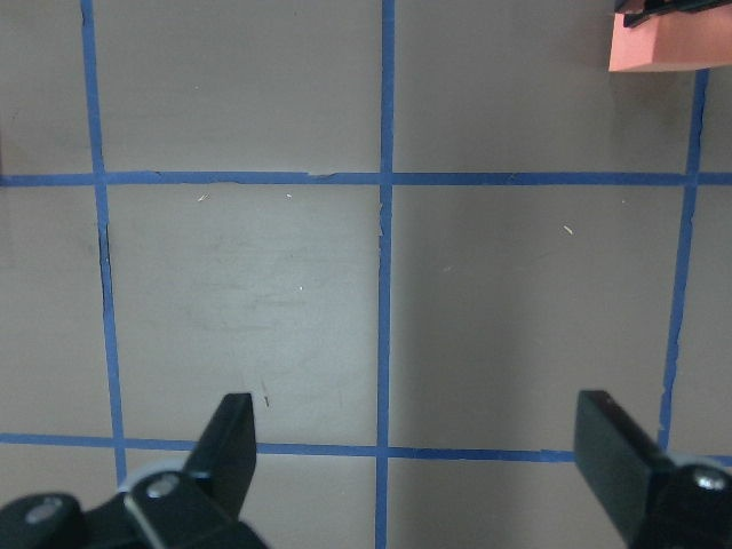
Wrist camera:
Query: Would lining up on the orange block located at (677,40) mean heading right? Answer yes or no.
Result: yes
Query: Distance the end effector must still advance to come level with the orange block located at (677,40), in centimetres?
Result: 22.8
